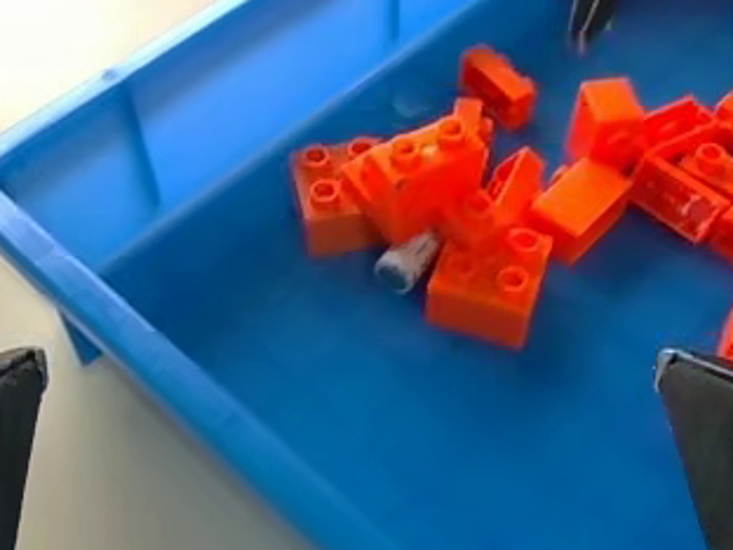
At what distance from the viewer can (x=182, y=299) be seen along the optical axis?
0.279 m

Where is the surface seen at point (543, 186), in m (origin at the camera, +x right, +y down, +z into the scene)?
(0.056, -0.028, 0.306)

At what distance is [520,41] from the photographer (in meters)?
0.350

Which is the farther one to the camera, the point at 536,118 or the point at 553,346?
the point at 536,118

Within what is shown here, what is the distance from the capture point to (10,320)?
27.5cm

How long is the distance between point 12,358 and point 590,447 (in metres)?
0.189

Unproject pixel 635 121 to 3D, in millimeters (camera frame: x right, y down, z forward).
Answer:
(79, -45, 288)

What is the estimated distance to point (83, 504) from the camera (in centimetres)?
23.9

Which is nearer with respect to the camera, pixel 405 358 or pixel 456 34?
pixel 405 358

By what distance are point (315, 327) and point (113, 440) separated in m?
0.067

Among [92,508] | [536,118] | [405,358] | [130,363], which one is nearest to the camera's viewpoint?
[130,363]

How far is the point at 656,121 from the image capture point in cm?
30.8

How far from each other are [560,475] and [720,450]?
0.158 metres

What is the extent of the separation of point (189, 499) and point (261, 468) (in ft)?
0.216

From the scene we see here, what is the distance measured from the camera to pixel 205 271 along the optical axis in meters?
0.286

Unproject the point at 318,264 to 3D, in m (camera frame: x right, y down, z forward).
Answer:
(-0.015, -0.003, 0.288)

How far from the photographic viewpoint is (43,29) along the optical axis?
1.189ft

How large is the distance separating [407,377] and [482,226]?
0.047 m

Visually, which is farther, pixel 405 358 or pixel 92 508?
pixel 405 358

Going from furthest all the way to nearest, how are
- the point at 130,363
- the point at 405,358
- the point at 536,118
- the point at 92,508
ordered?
the point at 536,118 > the point at 405,358 > the point at 92,508 > the point at 130,363

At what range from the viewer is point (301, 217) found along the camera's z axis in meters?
0.288

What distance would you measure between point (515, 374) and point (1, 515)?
196mm

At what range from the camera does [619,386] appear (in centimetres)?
26.1
